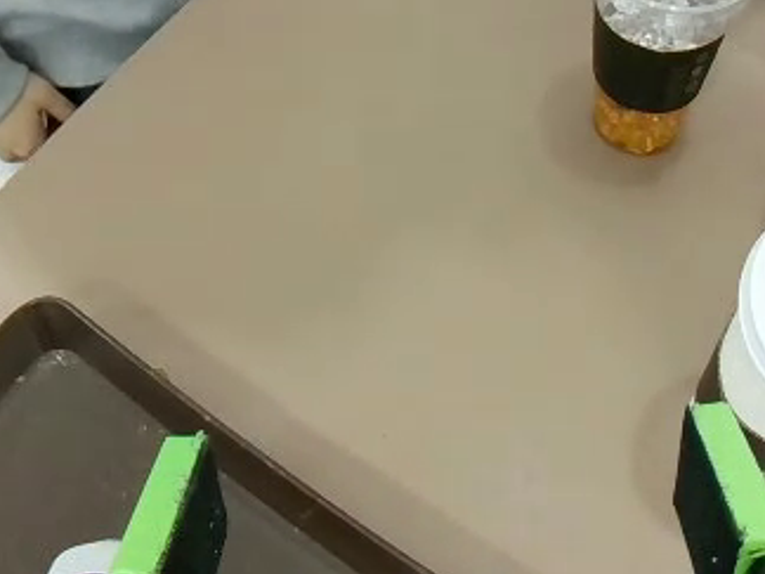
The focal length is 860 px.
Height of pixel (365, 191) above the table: 0.0 centimeters
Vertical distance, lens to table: 44.0 centimeters
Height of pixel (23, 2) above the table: 3.5 centimeters
